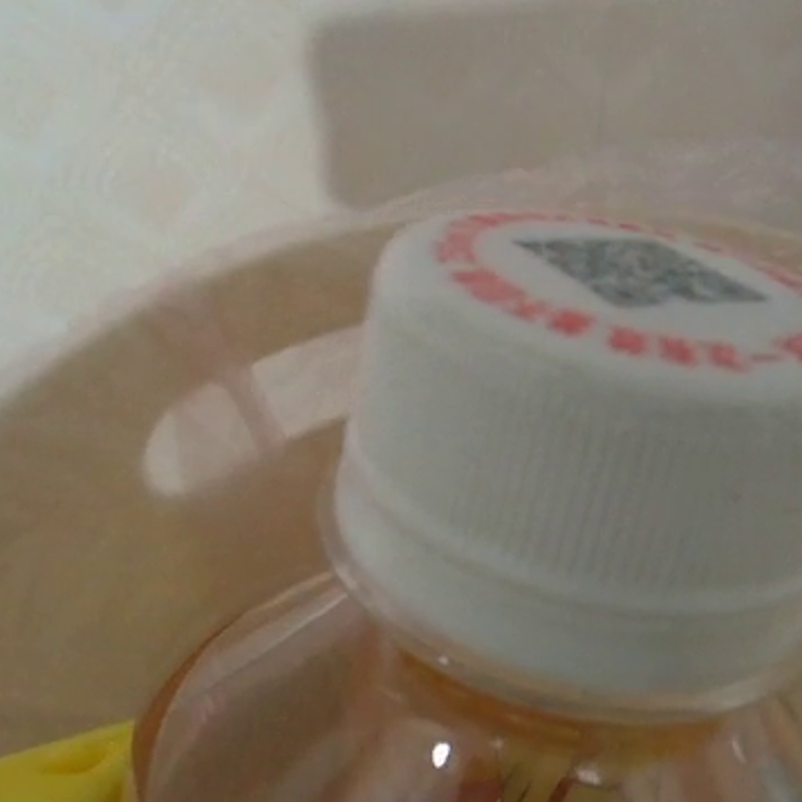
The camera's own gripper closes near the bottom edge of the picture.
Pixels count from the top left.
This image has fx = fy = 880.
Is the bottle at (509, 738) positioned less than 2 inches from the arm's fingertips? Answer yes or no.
yes
